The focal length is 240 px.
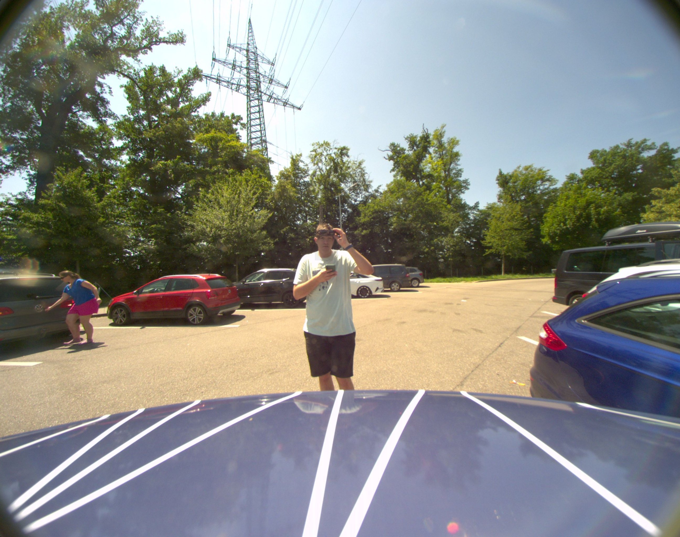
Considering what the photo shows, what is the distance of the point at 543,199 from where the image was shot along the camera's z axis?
126ft

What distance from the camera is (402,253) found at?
27.4 metres

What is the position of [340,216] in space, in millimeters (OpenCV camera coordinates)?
(-74, -6658, 29305)

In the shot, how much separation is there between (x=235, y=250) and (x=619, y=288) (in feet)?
57.6

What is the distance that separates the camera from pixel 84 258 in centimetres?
1194

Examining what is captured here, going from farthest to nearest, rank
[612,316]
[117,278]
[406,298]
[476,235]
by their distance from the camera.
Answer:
[476,235] > [117,278] > [406,298] > [612,316]

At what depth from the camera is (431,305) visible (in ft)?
32.1

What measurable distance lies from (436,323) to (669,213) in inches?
699

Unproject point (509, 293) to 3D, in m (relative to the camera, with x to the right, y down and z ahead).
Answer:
(9.30, 1.24, 13.20)

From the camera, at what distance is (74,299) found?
17.2 feet

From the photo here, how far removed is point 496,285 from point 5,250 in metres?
33.3

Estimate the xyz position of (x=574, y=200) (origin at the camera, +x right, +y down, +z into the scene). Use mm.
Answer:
(23713, -7162, 24291)

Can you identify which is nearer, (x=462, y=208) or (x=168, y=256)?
(x=168, y=256)

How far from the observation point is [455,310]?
8587mm

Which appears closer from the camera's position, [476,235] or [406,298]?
[406,298]

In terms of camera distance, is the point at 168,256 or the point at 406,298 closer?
the point at 406,298

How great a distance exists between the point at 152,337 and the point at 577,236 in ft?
113

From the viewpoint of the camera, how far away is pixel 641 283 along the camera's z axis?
329 centimetres

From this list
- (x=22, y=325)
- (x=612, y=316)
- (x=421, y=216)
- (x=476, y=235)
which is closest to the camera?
(x=612, y=316)

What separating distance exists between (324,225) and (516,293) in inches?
785

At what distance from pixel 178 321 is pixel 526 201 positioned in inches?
1853

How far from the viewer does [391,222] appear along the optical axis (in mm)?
26984

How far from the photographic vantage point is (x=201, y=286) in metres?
7.01
